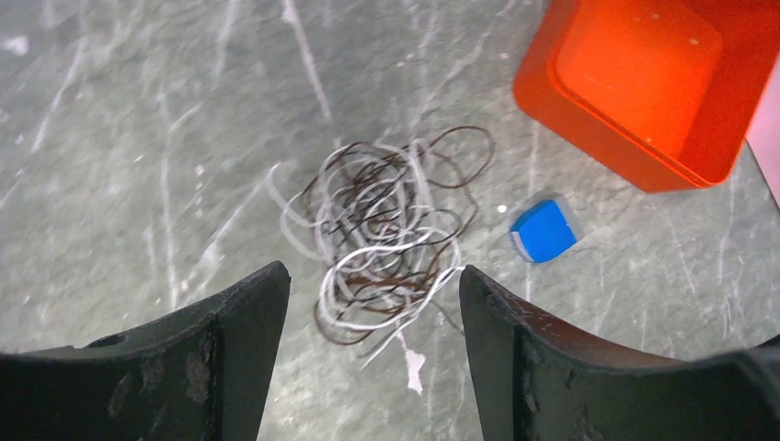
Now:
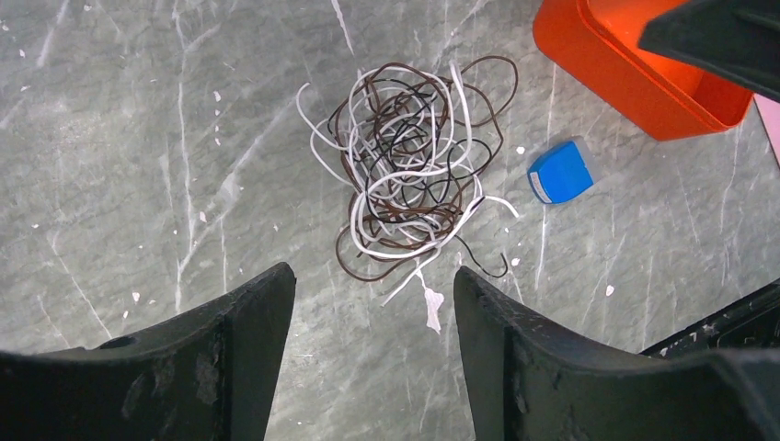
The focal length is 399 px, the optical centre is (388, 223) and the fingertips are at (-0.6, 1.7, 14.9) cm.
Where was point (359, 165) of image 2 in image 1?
[333, 236]
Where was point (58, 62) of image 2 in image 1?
[51, 147]
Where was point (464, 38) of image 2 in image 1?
[441, 101]
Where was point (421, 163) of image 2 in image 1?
[396, 231]
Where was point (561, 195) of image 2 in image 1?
[543, 254]
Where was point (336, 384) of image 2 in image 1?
out of view
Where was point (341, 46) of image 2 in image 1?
[318, 117]
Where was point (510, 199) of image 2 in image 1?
[491, 258]
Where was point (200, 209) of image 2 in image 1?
[183, 278]
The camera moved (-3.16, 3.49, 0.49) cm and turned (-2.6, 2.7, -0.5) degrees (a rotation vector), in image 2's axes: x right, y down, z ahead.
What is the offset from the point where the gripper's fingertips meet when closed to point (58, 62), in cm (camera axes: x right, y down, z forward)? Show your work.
Match in image 1: (51, 147)
Lens distortion: small
Corrected for the turn = (51, 147) rotated by (2.6, -2.7, 0.5) degrees = (14, 121)
Disparity in y = 121 − 62 = 59 px
Pixels from centre = 121 − 223 = -102 px
Depth = (focal length × move down − pixels from centre × move ahead) / disparity = (399 × 3.49 − (-102) × 0.49) / 59 = (1392.51 − (-49.98)) / 59 = 1442.49 / 59 = 24.4 cm
Right of the camera ≈ -20.5 cm
Down from the camera ≈ -10.0 cm
Offset = (right, down, depth) − fingertips = (-20.5, -10.0, 24.4) − (-0.6, 1.7, 14.9) = (-19.9, -11.7, 9.5) cm
Between the fingers? no
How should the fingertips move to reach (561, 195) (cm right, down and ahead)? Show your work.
Match in image 1: (543, 254)
Lens distortion: small
Corrected for the turn = (543, 254) rotated by (2.6, -2.7, 0.5) degrees = (521, 237)
Disparity in y = 237 − 195 = 42 px
Pixels from centre = 237 − 223 = 14 px
Depth = (focal length × move down − pixels from centre × move ahead) / disparity = (399 × 3.49 − 14 × 0.49) / 42 = (1392.51 − 6.86) / 42 = 1385.65 / 42 = 33.0 cm
Right of the camera = (x − centre x) × depth / focal length = (561 − 388) × 33.0 / 399 = 14.3 cm
Down from the camera = (y − centre y) × depth / focal length = (195 − 223) × 33.0 / 399 = -2.3 cm
Offset = (right, down, depth) − fingertips = (14.3, -2.3, 33.0) − (-0.6, 1.7, 14.9) = (14.9, -4.0, 18.1) cm
Between the fingers? no
